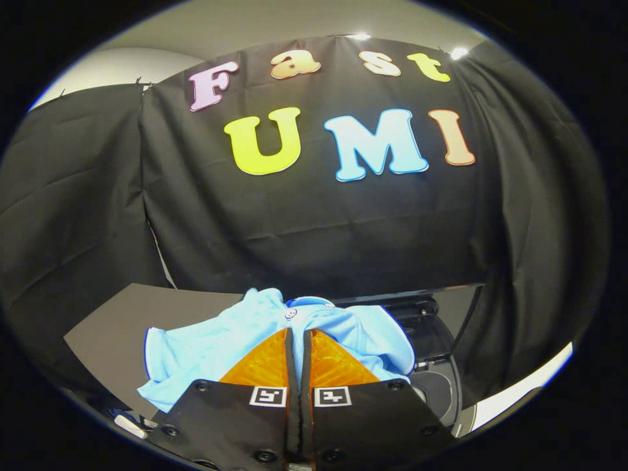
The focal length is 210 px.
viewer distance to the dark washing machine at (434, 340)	11.3 inches
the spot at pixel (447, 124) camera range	25.2 inches
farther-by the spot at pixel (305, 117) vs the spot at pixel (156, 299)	16.0 inches
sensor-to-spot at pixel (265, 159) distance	31.2 inches
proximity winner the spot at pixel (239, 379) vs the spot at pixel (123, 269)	the spot at pixel (239, 379)
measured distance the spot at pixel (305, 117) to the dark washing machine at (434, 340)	35.4 inches
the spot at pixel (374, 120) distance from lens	26.8 inches
